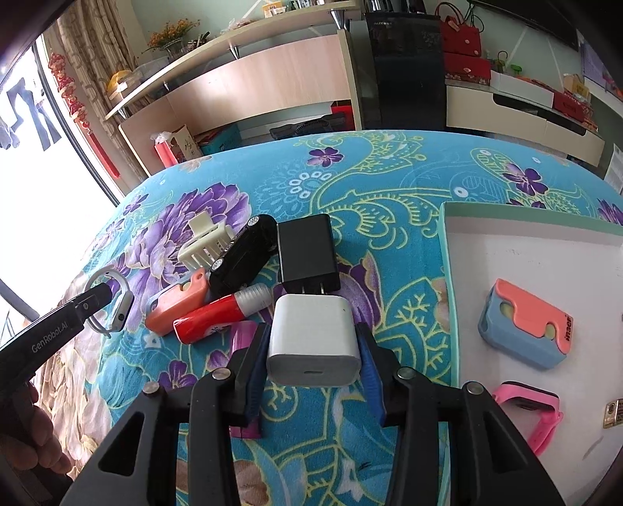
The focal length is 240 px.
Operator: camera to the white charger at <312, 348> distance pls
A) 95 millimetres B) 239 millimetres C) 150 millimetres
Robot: A
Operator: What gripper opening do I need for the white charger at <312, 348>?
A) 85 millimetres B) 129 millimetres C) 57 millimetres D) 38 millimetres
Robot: D
